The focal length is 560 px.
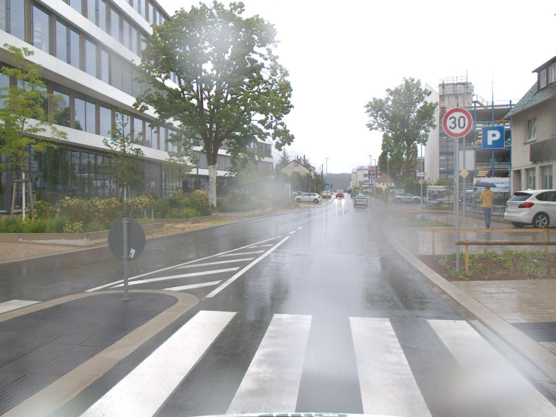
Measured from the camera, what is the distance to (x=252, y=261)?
12.4 m

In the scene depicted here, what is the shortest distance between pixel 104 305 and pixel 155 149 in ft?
193

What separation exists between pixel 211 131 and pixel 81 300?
3153 cm

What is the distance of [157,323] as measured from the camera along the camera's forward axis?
644 cm

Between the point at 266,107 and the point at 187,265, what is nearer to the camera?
the point at 187,265

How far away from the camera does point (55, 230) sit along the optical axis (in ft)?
52.5

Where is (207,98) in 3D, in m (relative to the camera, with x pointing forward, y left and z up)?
(34.75, 4.39, 6.52)

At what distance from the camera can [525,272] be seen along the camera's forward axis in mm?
10744

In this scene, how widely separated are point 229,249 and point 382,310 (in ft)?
26.0

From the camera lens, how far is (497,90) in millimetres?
11291

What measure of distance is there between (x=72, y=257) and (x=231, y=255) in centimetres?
537

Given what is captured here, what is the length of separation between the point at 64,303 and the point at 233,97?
99.7ft

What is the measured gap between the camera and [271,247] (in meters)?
15.5

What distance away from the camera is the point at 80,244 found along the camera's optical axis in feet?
51.7

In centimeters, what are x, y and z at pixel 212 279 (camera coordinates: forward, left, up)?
(980, 114, -118)

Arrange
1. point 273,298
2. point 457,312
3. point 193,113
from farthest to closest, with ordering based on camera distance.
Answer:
point 193,113 > point 273,298 > point 457,312

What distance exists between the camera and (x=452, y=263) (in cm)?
1186

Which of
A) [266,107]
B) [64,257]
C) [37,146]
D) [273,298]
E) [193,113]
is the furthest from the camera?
[193,113]

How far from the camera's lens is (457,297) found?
8680mm

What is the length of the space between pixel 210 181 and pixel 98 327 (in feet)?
109

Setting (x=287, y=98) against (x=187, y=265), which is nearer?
(x=187, y=265)

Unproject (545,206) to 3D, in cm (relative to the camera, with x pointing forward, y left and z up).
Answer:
(2266, -1076, 7)

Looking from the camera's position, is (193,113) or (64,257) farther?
(193,113)
